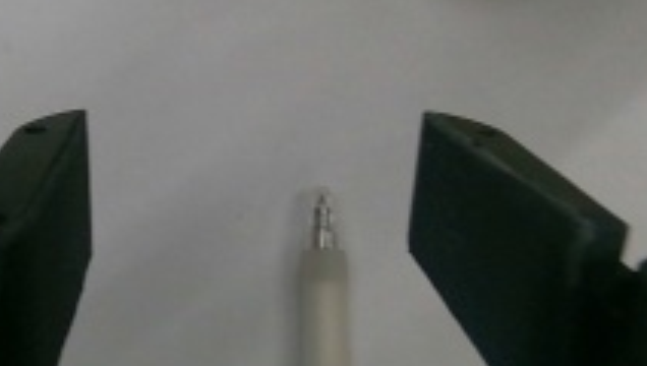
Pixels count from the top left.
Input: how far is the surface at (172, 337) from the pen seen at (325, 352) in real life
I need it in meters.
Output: ~0.038 metres
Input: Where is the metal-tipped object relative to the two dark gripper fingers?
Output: It is between the two fingers in the view, towards the bottom of the photo.
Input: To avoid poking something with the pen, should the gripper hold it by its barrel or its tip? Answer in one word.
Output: Barrel
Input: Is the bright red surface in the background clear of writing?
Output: The surface is pale grey, not red.
